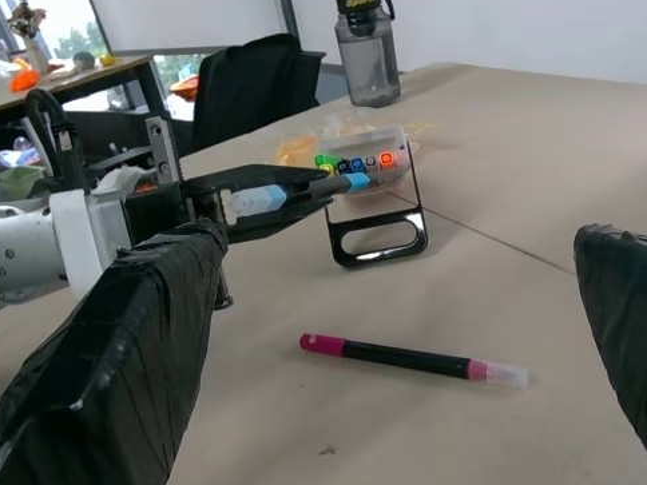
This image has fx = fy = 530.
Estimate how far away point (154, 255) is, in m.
0.080
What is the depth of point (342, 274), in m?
0.411
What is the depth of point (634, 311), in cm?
7.8
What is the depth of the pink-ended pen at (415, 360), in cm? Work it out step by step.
Actual size ≈ 14.0 cm
Edges: (299, 340), (528, 380)
Size in pixels = √((528 − 299)² + (380 − 340)²) = 232 px
Depth = focal length × actual size ÷ size in pixels = 530 × 14.0 ÷ 232 = 32.0 cm
